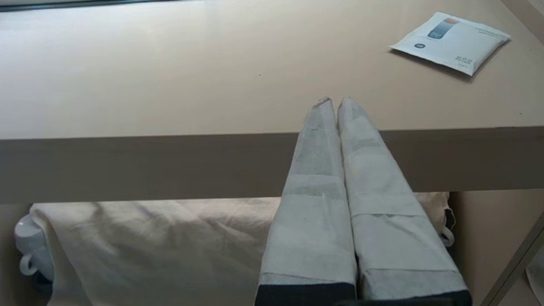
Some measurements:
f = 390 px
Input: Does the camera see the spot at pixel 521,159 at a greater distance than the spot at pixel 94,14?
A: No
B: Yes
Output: A
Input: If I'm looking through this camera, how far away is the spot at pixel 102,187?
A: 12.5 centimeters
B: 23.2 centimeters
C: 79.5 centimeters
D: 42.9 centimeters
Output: D
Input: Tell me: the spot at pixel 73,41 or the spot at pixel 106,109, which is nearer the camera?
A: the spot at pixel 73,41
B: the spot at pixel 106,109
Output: B
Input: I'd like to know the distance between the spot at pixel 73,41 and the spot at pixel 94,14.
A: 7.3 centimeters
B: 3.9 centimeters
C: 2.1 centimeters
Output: A
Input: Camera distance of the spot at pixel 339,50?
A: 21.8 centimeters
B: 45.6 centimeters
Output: B
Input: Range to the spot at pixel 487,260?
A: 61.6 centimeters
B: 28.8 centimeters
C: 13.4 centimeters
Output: A
